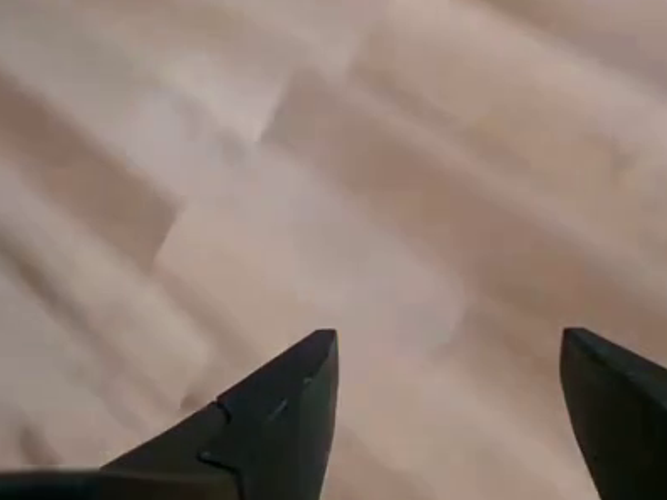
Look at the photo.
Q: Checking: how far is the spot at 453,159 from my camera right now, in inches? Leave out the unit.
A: 8.2
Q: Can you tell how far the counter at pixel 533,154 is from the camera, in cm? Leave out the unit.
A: 19.5
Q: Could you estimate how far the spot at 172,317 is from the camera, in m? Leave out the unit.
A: 0.267
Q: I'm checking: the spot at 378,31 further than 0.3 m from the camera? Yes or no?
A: No.
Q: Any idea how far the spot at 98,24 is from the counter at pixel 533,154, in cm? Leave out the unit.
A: 23.2
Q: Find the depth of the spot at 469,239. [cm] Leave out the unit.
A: 20.5
